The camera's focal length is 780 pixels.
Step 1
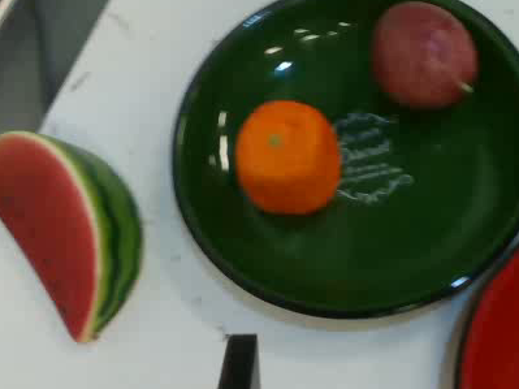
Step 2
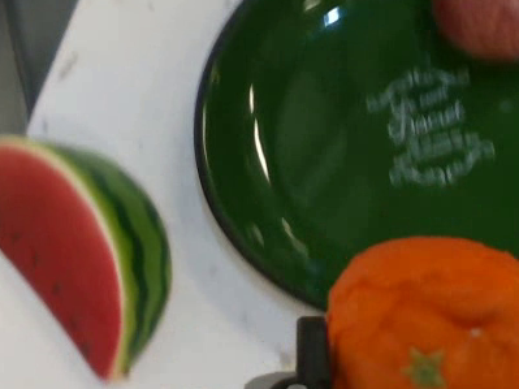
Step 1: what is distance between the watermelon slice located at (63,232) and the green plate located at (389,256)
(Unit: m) 0.195 m.
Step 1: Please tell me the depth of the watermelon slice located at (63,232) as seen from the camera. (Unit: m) 0.471 m.
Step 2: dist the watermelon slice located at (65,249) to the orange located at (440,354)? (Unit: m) 0.264 m.
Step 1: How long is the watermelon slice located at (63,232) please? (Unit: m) 0.124 m.
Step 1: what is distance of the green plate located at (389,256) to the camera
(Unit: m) 0.467 m.
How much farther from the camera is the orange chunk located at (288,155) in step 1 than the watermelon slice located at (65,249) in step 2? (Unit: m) 0.069 m.
